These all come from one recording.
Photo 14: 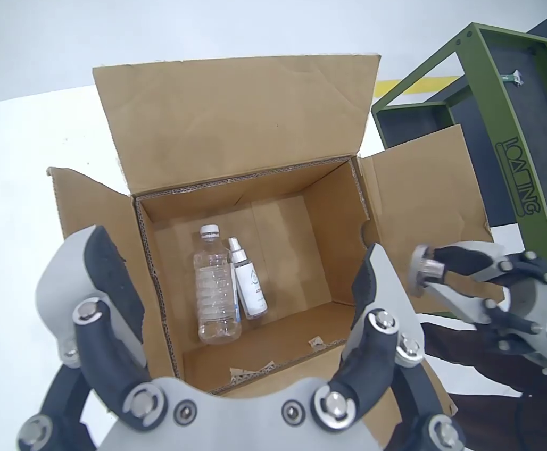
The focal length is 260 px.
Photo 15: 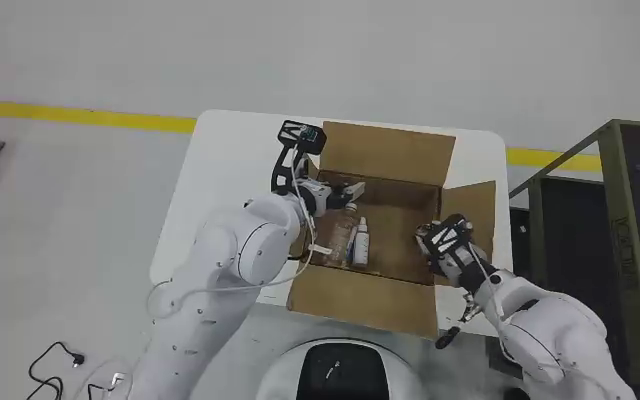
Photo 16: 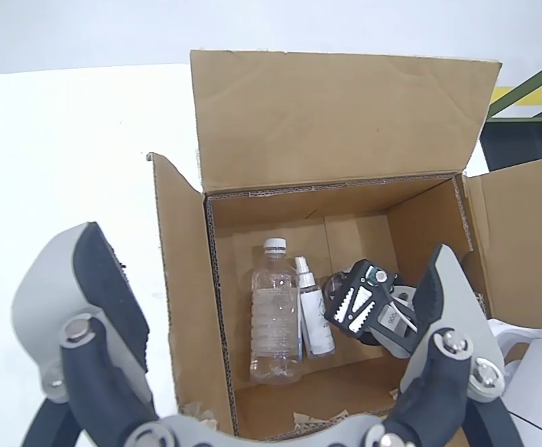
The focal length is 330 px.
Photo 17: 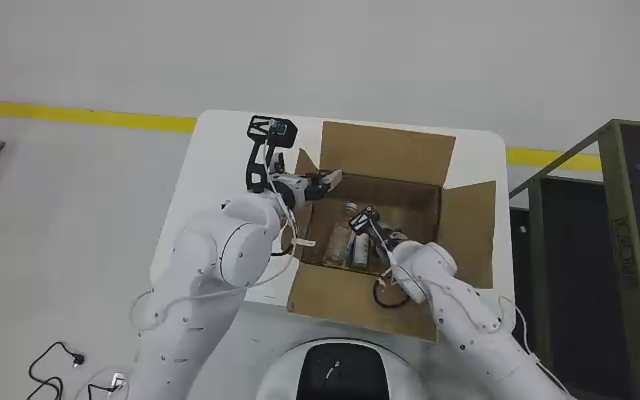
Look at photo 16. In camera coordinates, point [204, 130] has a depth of 280 millimetres.
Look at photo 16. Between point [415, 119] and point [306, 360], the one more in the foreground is point [415, 119].
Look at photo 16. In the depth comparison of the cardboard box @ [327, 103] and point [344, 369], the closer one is the cardboard box @ [327, 103].
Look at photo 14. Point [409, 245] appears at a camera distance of 353 millimetres.
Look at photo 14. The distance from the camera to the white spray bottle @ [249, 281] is 415 millimetres.
